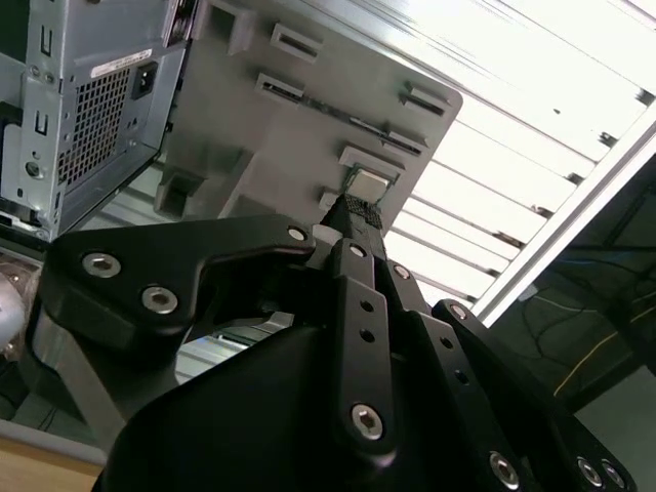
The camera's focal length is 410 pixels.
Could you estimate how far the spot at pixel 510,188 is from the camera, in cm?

37.7 cm

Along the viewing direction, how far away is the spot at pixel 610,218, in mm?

1273 mm

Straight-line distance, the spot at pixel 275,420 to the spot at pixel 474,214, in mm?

364 mm

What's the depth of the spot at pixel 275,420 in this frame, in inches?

2.6 in

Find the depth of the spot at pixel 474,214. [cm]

39.3 cm

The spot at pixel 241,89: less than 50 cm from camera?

yep

